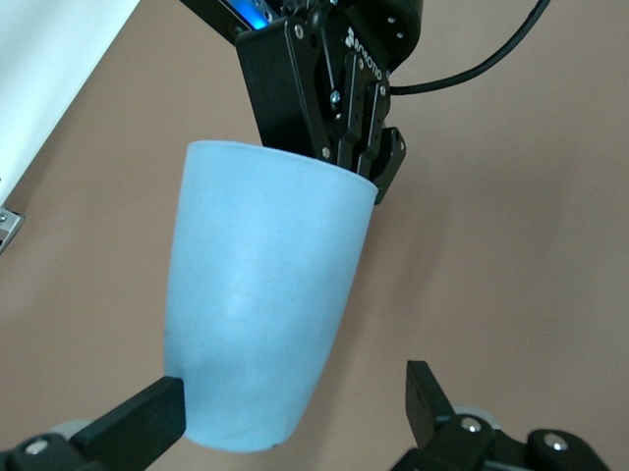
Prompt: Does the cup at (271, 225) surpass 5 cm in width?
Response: Yes.

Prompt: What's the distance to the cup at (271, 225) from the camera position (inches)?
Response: 5.3

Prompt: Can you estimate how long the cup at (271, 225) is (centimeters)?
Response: 11.3

